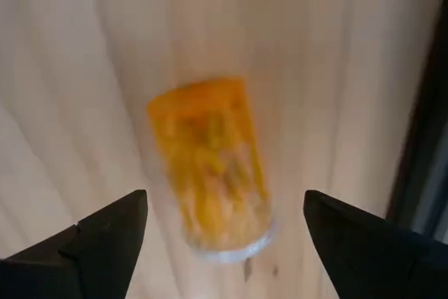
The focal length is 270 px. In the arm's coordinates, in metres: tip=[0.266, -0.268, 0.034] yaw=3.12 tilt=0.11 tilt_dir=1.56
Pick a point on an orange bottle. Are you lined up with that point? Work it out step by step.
Orange bottle: pixel (209, 168)
Spot straight below the gripper: (223, 169)
Error right in the image ~ -0.007 m
Error up in the image ~ 0.000 m
Image right, in the arm's axes = (cos(yaw), sin(yaw)) = (cos(3.12), sin(3.12)) = (-1.000, 0.022)
Image up, in the arm's axes = (-sin(yaw), cos(yaw)) = (-0.022, -1.000)
Move = error right * image right + error up * image up = -0.007 * (-1.000, 0.022) + 0.000 * (-0.022, -1.000) = (0.007, 0.000) m
Target = tip + move = (0.266, -0.268) + (0.007, 0.000) = (0.273, -0.268) m
Distance to move = sqrt(0.007**2 + 0.000**2) = 0.007 m
Lined up (within 0.02 m)? 0.007 < 0.02, so yes
